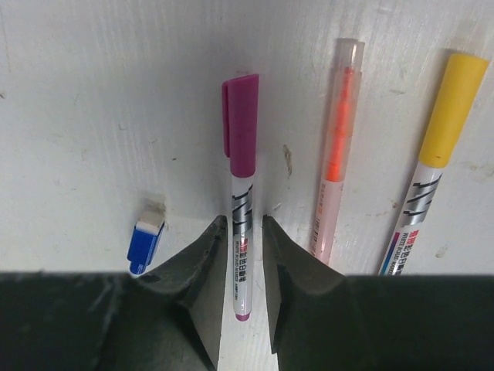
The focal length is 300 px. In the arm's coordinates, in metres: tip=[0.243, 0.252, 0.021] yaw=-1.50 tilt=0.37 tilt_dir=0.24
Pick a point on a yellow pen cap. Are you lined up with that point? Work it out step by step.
Yellow pen cap: at (465, 69)
Spot straight below the gripper: (245, 223)
Gap right in the image ≈ 0.077 m
Gap up in the image ≈ 0.074 m
Image right, in the arm's axes = (cos(yaw), sin(yaw)) = (cos(-1.50), sin(-1.50)) = (0.071, -0.997)
Image up, in the arm's axes = (-sin(yaw), cos(yaw)) = (0.997, 0.071)
Move = gap right × image right + gap up × image up = 0.077 × (0.071, -0.997) + 0.074 × (0.997, 0.071) = (0.079, -0.072) m
Target = tip + move = (0.243, 0.252) + (0.079, -0.072) = (0.322, 0.180) m
Length of the move = √(0.079² + (-0.072)²) = 0.107 m
Lined up (within 0.02 m)? 0.107 ≥ 0.02, so no
